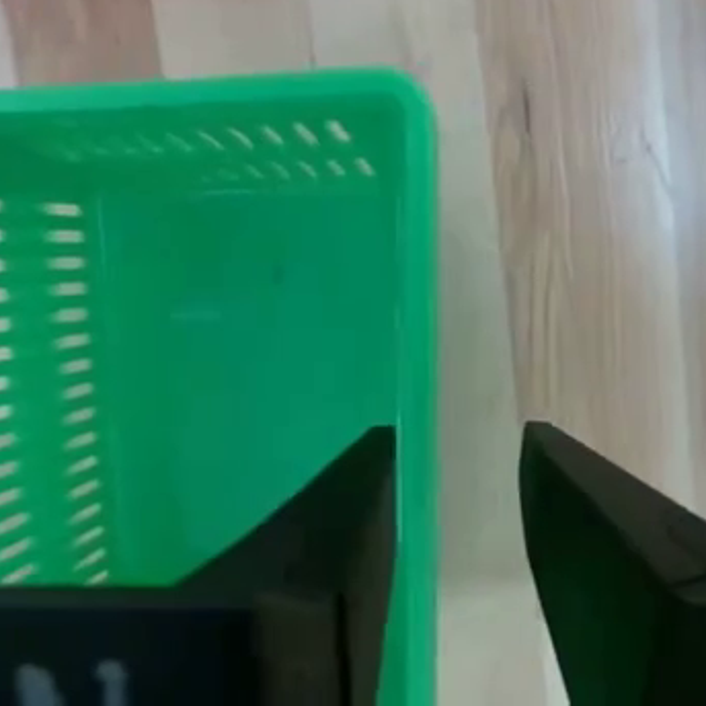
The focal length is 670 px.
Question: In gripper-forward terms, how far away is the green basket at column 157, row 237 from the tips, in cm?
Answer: about 9.0cm

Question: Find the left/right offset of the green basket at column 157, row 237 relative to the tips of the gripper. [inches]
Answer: left 3.0in

